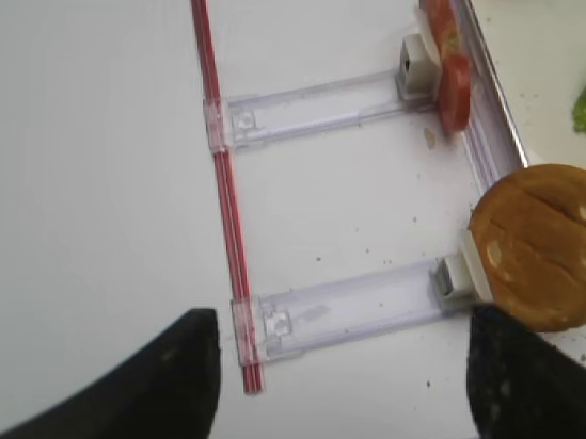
* **jaw alignment to the red strip at (203, 33):** left 97mm / up 59mm
* **the red strip at (203, 33) offset from fingertips along pointing direction:** 303mm
